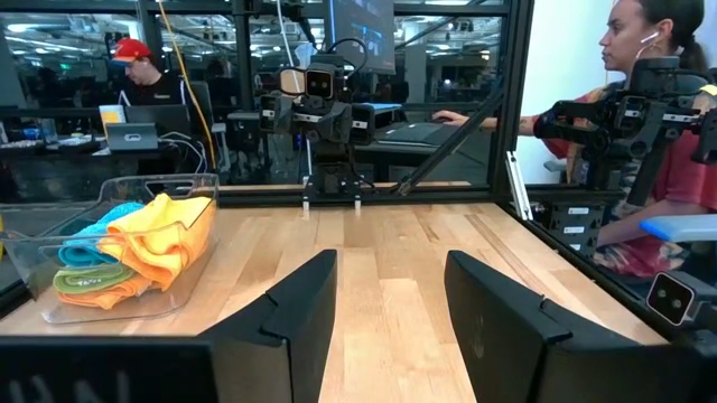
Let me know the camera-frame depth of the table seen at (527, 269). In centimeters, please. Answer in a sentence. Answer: The table seen at (527, 269) is at a depth of 50.3 cm.
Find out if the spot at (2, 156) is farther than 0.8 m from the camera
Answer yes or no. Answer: yes
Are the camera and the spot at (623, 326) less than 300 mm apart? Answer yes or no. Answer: no
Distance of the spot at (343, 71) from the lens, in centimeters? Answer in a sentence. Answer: Along the camera's viewing axis, the spot at (343, 71) is 58.2 cm out.
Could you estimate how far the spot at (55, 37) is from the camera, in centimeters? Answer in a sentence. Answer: The spot at (55, 37) lies at roughly 230.9 cm from the camera.
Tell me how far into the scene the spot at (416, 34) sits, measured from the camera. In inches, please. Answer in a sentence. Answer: The spot at (416, 34) has a depth from the camera of 99.4 in.
